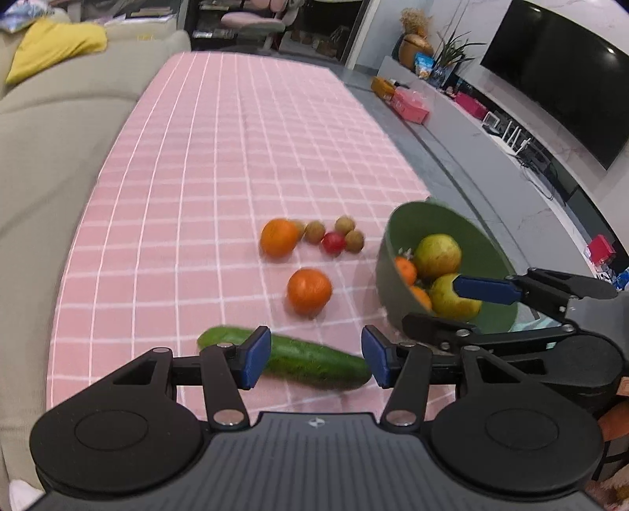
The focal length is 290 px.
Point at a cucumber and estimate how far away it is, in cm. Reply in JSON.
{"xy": [307, 359], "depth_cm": 24.0}
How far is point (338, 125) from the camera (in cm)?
61.1
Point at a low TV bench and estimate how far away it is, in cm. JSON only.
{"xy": [471, 121], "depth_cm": 154.8}
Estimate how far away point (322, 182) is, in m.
0.46
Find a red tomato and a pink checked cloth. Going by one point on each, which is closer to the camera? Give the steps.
Red tomato: pixel (333, 243), depth ~ 35.4 cm
Pink checked cloth: pixel (236, 138), depth ~ 47.5 cm
Compare the depths: 35.4 < 47.5
Closer to the camera: red tomato
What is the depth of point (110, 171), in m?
0.35
